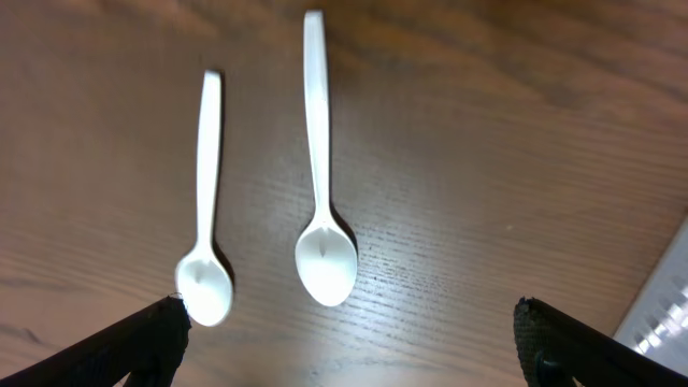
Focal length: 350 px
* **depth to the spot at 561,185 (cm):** 18
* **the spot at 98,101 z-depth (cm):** 19
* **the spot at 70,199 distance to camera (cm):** 21
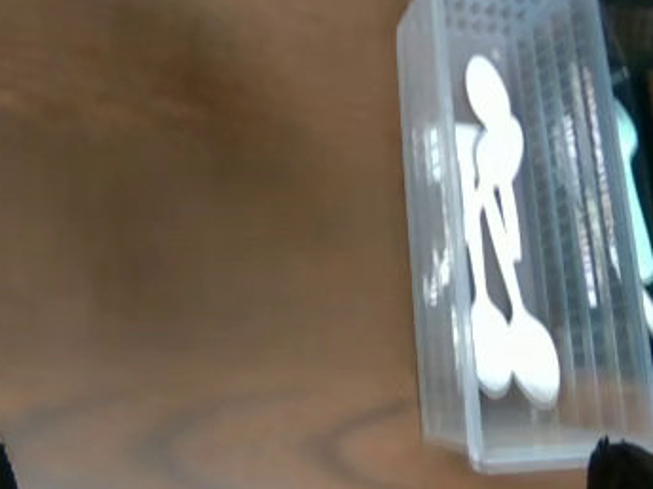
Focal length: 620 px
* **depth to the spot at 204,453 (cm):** 38
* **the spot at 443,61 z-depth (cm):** 40
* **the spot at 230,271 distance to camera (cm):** 41
